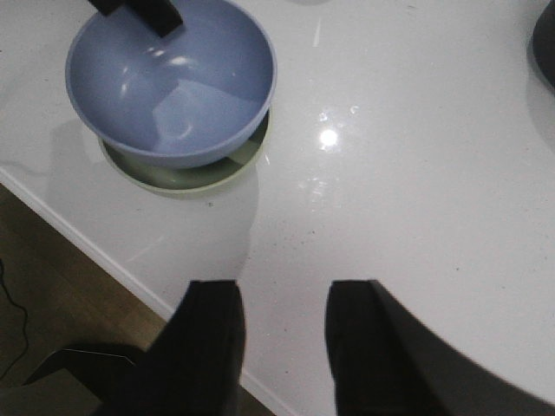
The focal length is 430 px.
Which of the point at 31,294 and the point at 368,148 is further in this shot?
the point at 31,294

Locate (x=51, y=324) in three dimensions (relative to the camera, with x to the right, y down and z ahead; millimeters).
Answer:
(-552, 313, 1066)

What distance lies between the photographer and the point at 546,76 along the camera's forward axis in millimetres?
424

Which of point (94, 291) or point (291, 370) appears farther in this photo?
point (94, 291)

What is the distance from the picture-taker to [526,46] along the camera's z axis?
44.4 cm

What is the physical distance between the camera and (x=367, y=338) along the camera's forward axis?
0.089 meters

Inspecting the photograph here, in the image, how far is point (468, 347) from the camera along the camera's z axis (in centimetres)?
32.2

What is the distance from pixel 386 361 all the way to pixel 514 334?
30.2 centimetres

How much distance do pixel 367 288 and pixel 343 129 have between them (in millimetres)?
307

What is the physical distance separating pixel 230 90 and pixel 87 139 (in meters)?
0.139

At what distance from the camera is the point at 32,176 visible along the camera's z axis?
0.372 meters

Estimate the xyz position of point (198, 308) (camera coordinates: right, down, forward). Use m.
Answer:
(-0.017, 0.025, 0.096)

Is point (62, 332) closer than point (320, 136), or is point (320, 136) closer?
point (320, 136)

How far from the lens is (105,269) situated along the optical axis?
34.3 centimetres

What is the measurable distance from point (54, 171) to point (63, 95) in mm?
80

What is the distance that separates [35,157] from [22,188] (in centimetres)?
3.0

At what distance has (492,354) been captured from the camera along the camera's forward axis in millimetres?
321

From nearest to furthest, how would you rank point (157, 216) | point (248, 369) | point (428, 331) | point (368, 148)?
point (428, 331) → point (248, 369) → point (157, 216) → point (368, 148)

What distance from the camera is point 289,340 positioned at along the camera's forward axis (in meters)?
0.322

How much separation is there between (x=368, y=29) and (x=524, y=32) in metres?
0.164

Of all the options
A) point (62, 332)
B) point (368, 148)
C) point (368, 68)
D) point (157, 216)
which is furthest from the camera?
point (62, 332)

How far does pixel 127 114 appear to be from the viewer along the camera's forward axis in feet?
1.128

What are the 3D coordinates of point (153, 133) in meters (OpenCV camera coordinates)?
(-0.101, -0.053, 0.356)
